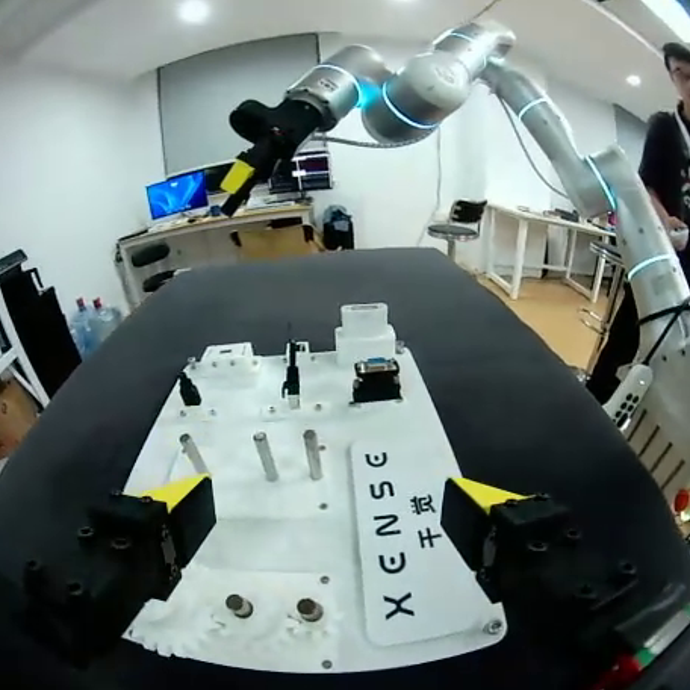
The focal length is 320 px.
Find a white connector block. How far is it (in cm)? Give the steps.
Pixel: (366, 335)
Edges: (337, 336), (394, 333)
Span in pixels = √((394 − 337)² + (336 − 333)²) = 57 px
Physical span ≈ 5.7 cm
Distance = focal length × physical span / span in pixels = 320 × 5.7 / 57 = 32.0 cm
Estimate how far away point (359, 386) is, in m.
0.25
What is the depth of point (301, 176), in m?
2.53
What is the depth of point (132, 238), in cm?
216.1
